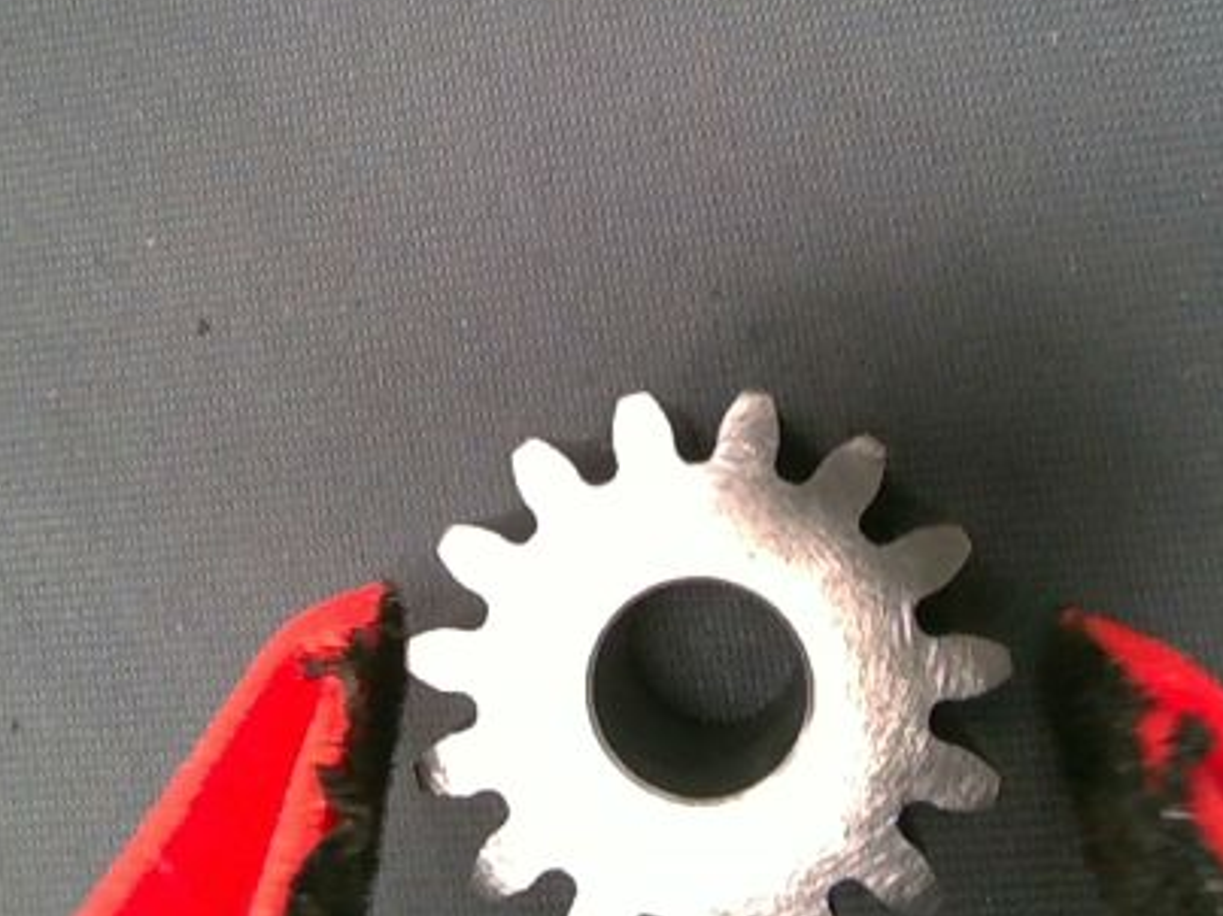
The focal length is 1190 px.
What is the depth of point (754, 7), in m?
0.109
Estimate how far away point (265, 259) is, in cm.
11.3
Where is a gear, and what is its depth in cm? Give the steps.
Pixel: (681, 841)
Edge pixels: (489, 791), (945, 583)
Size in the image = sqrt((945 - 489)^2 + (791 - 583)^2) = 501 px
True size: about 3.9 cm
Distance from the camera = focal length * true size / size in the image = 1190 * 3.9 / 501 = 9.3 cm
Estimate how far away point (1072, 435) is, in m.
0.101
